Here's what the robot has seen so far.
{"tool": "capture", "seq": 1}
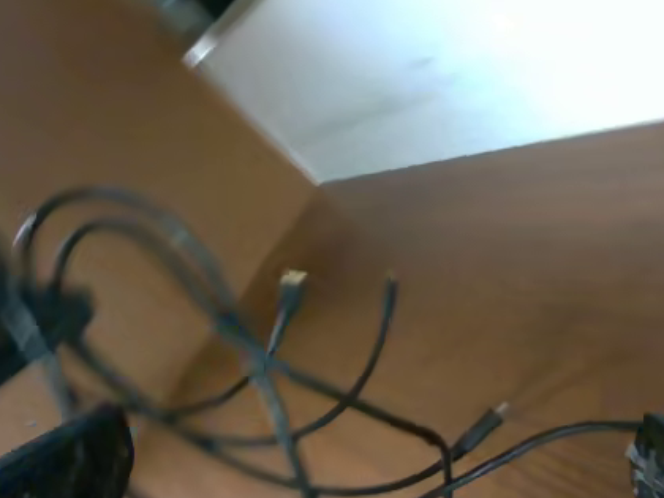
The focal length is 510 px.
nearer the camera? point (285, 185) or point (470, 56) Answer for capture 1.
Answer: point (470, 56)
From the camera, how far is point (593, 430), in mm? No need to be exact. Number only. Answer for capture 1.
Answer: 380
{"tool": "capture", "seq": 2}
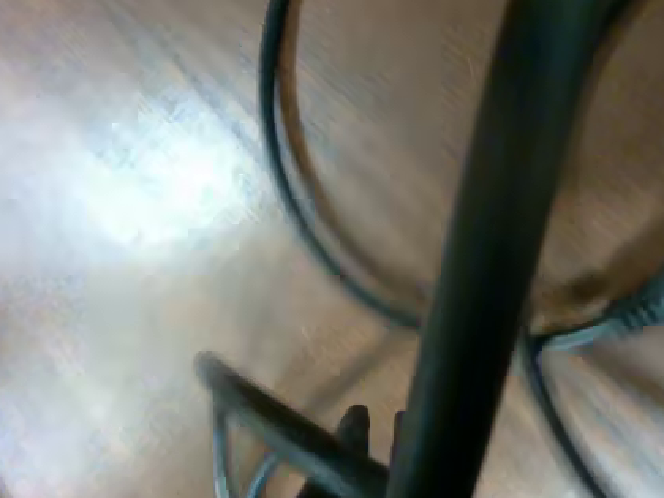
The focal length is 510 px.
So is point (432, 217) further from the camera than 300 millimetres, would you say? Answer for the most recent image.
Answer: no
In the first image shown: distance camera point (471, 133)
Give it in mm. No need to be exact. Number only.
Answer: 758
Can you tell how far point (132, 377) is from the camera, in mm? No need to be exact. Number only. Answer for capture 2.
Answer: 252
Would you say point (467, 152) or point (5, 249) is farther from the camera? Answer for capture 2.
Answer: point (5, 249)
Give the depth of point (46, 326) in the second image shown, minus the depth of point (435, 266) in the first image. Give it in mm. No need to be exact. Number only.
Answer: -385
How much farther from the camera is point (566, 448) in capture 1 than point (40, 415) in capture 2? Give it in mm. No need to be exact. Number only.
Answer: 80
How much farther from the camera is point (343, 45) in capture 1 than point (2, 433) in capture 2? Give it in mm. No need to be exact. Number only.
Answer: 432
